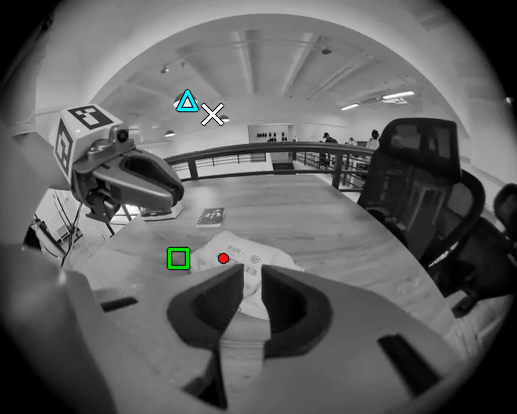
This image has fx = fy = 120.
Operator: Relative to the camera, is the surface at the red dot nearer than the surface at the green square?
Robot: Yes
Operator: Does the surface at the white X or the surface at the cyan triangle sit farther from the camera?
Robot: I think the surface at the white X.
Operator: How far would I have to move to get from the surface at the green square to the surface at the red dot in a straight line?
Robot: Roughly 0.141 m in a straight line.
